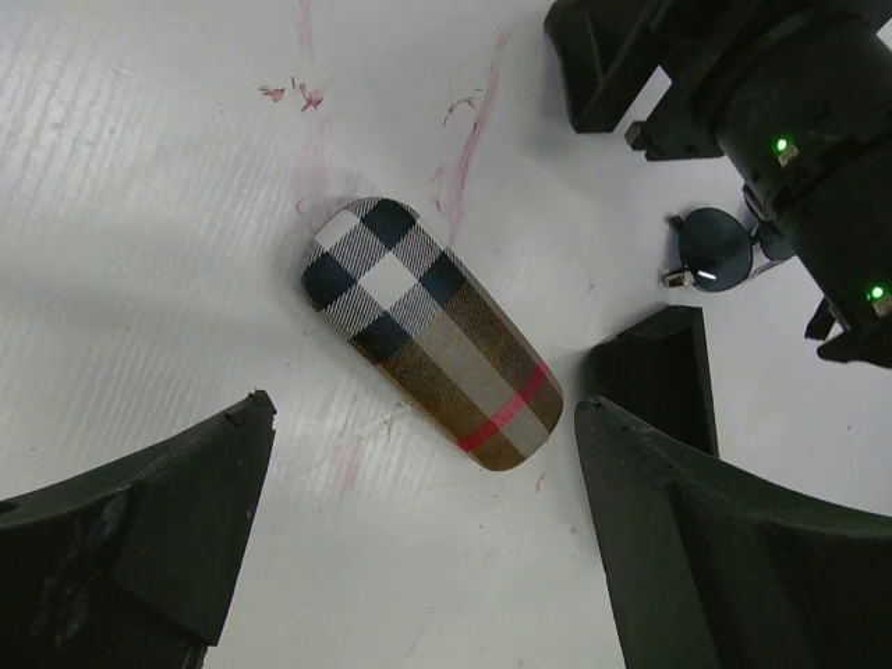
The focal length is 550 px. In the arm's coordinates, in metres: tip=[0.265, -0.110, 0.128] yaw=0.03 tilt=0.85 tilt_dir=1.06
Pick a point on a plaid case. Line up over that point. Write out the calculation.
Plaid case: pixel (395, 291)
Where the gripper would land: (307, 343)
Gap right in the picture ~ 0.027 m
Gap up in the picture ~ 0.025 m
Picture right, in the arm's axes = (cos(yaw), sin(yaw)) = (cos(0.03), sin(0.03)) = (1.000, 0.030)
Picture up, in the arm's axes = (-sin(yaw), cos(yaw)) = (-0.030, 1.000)
Move = gap right * picture right + gap up * picture up = 0.027 * (1.000, 0.030) + 0.025 * (-0.030, 1.000) = (0.026, 0.026) m
New position = tip + move = (0.265, -0.110) + (0.026, 0.026) = (0.291, -0.084) m
Distance to move = sqrt(0.026**2 + 0.026**2) = 0.037 m
Lined up before the move (within 0.02 m)? 0.037 >= 0.02, so no
